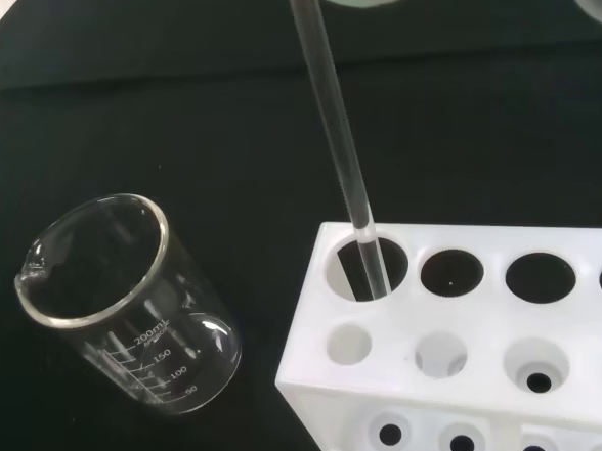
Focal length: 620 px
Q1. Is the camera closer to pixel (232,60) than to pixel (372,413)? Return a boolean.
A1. False

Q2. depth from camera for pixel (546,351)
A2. 19.8 centimeters from the camera.

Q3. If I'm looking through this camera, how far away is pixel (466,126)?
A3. About 38.7 centimeters from the camera.

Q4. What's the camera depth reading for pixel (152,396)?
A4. I'd say 29.7 centimeters.

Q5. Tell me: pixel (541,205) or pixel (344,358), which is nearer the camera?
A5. Closer: pixel (344,358)

